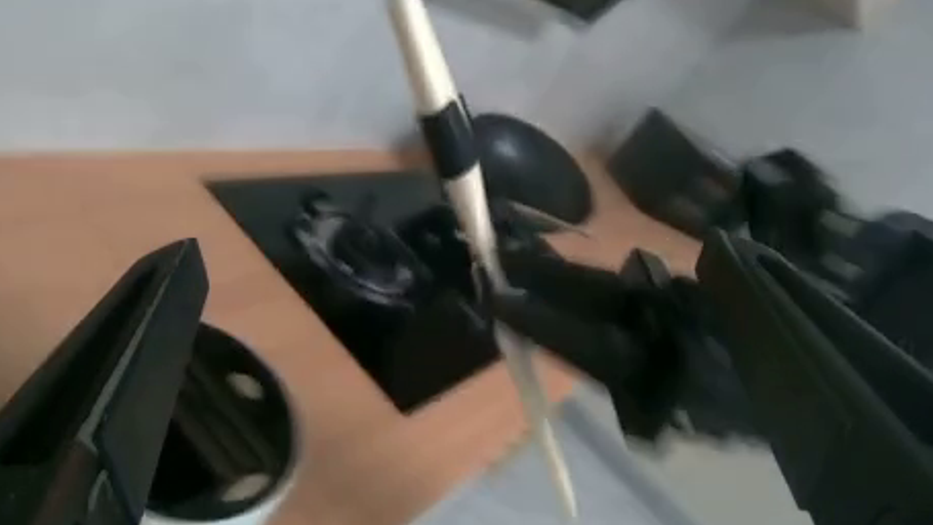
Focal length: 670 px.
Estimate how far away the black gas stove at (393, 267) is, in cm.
97.5
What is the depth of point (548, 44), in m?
1.25
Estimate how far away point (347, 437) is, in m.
0.66
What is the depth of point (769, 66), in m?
1.79
